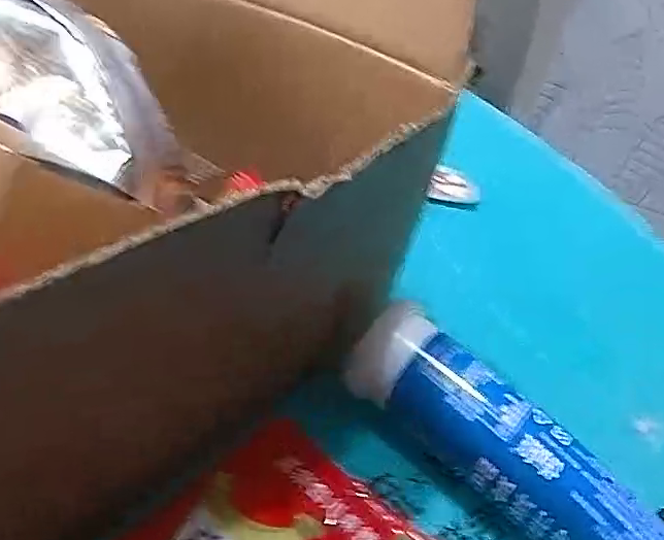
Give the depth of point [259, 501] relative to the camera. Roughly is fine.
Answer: 6 in, roughly.
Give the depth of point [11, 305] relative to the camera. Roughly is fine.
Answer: 3 in, roughly.
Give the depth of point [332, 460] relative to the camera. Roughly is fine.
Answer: 6 in, roughly.
